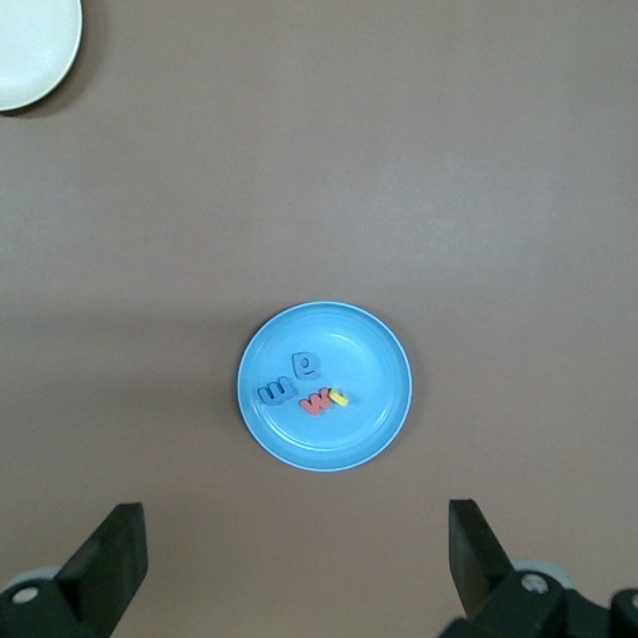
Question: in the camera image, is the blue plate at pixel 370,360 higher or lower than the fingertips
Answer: higher

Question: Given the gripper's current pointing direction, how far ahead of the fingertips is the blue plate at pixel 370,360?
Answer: 43.3 centimeters

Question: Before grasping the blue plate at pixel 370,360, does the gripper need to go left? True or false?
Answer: false

